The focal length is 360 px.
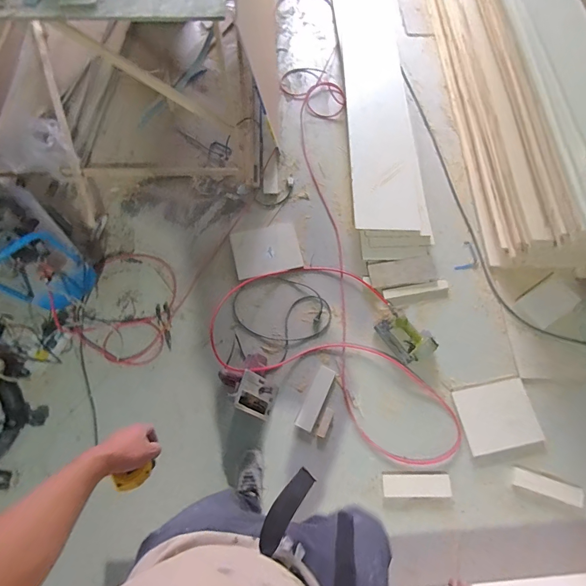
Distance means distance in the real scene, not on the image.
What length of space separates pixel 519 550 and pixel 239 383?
3.928 ft

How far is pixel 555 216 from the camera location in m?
1.456

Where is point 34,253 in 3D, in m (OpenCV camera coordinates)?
(-0.918, -0.142, 1.270)

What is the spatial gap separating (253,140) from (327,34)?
3.467 ft

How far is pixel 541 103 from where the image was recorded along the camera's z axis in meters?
1.616

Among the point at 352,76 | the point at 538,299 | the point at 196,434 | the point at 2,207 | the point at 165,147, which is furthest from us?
the point at 352,76

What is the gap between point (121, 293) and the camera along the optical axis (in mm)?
1573

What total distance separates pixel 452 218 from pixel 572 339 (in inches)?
30.54

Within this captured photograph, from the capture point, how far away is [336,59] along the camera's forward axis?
212.2 centimetres

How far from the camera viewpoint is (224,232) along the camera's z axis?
1.720m

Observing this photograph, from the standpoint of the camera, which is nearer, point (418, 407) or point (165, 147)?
point (418, 407)

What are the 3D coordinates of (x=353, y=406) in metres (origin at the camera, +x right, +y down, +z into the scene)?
(0.245, 0.460, 1.465)

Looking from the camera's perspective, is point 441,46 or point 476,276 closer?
point 476,276

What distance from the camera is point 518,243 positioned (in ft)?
5.215

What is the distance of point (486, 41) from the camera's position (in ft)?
6.343

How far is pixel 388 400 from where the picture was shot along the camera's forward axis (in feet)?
4.832

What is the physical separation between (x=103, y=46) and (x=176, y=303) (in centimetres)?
163.1

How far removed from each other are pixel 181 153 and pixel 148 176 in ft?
0.702

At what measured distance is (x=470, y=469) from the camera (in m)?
1.397

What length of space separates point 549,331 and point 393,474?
3.187ft

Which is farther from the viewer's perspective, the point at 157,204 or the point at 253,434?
the point at 157,204

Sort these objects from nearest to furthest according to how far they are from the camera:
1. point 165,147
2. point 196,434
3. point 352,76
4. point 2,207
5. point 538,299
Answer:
point 2,207, point 196,434, point 538,299, point 165,147, point 352,76

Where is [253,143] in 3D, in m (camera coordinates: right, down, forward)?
(-0.209, -0.780, 1.867)
